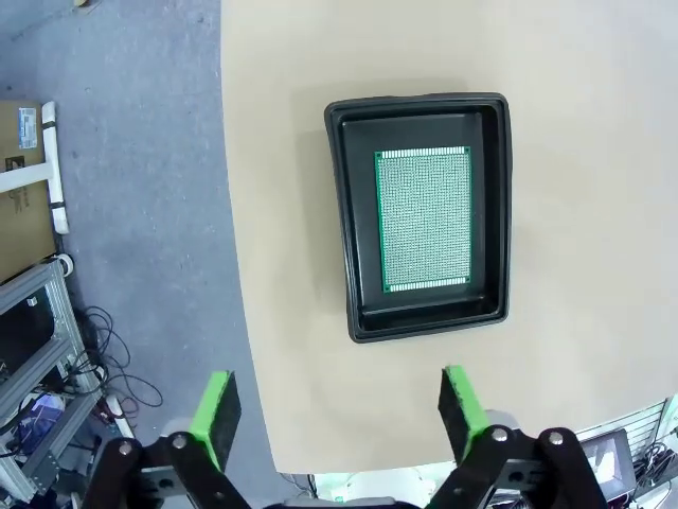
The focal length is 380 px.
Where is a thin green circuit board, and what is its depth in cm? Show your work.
Pixel: (422, 182)
Opposite edges: (422, 148), (431, 288)
Size in pixels = sqrt((431 - 422)^2 + (288 - 148)^2) = 140 px
True size ≈ 12.0 cm
Depth = focal length * true size / size in pixels = 380 * 12.0 / 140 = 32.6 cm
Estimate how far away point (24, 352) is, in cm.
94.0
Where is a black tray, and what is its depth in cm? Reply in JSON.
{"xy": [363, 126], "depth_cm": 28.1}
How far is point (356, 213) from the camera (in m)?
0.303
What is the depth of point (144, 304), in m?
1.290
